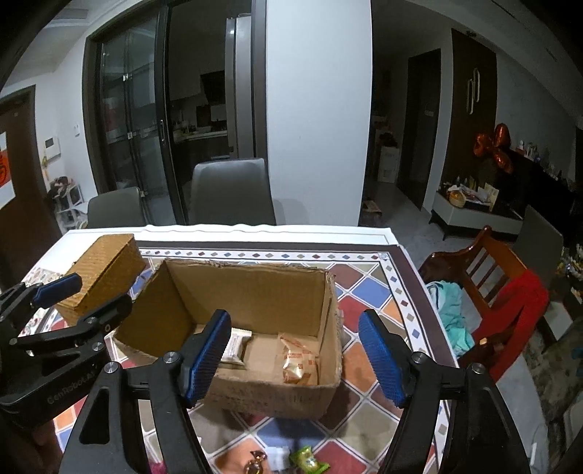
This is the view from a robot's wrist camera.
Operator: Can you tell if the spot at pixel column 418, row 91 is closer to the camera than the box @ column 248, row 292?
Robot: No
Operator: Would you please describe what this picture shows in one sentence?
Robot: Black robotic arms reach in over a table with a colourful patterned surface, where an open cardboard box holds a couple of packaged items and a few small objects lie in front of it, with chairs and a home interior behind.
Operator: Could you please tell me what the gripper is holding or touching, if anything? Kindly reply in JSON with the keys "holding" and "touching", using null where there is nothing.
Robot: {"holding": null, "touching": null}
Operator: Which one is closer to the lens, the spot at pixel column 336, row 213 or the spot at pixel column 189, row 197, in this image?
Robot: The spot at pixel column 336, row 213
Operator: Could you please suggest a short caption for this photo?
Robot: Robot arms at a dining table
